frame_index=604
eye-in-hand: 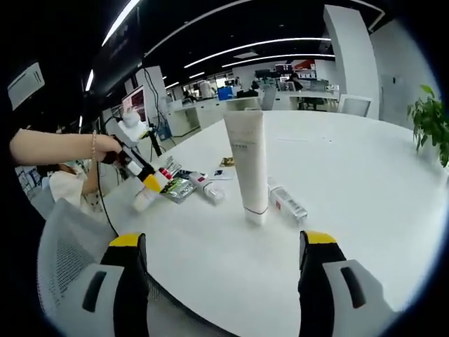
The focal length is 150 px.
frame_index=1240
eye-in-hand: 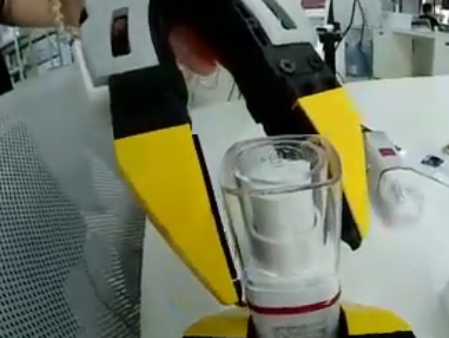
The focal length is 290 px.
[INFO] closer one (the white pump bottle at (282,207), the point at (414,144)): The white pump bottle at (282,207).
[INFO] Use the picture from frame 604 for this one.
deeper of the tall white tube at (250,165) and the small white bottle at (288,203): The small white bottle.
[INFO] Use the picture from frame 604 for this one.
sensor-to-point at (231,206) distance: 303 millimetres.
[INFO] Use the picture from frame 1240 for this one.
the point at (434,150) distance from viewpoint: 288 millimetres.
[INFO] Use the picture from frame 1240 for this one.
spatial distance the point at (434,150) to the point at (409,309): 239 millimetres.
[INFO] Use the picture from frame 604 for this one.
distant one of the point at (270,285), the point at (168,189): The point at (168,189).
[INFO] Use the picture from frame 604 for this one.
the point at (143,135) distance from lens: 310 millimetres.
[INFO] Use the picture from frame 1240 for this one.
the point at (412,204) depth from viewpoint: 190 millimetres.
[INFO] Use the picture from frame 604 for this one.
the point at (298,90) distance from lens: 2801 millimetres.
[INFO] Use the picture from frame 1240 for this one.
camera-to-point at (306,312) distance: 73 millimetres.
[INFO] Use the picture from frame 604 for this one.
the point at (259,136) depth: 164 millimetres.
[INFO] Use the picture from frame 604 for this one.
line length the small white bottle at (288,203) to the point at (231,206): 118 millimetres.
